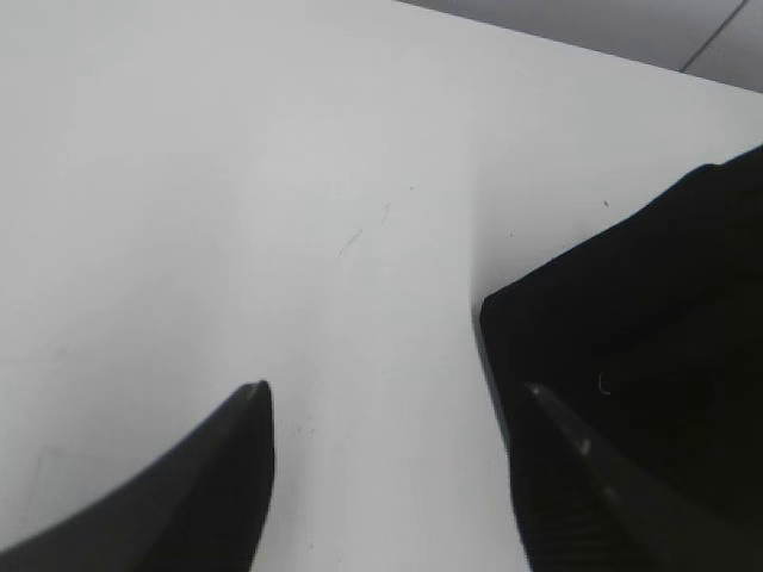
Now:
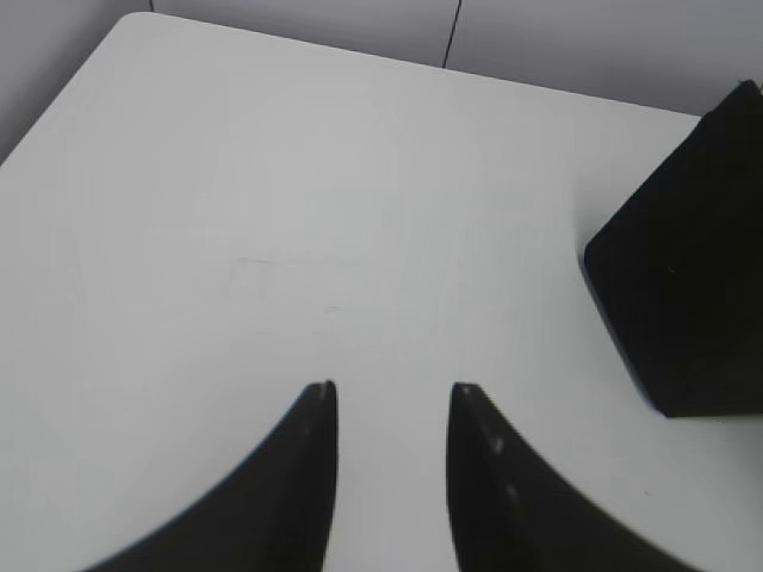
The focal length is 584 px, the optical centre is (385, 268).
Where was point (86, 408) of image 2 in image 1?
out of view
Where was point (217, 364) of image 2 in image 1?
out of view
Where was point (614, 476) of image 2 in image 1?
out of view
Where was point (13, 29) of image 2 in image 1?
out of view
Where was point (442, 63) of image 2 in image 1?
out of view
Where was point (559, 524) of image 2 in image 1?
on the gripper
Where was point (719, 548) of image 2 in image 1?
out of view
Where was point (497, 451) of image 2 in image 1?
on the gripper
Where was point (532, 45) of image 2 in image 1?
out of view
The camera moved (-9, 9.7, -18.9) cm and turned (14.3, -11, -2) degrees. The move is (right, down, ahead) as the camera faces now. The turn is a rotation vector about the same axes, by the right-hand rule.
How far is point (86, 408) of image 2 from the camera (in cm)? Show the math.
Match in image 1: out of view, so can't triangulate
Estimated depth: about 32.2 cm
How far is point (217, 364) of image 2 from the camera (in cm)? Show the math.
Match in image 1: out of view, so can't triangulate
Estimated depth: about 35.6 cm
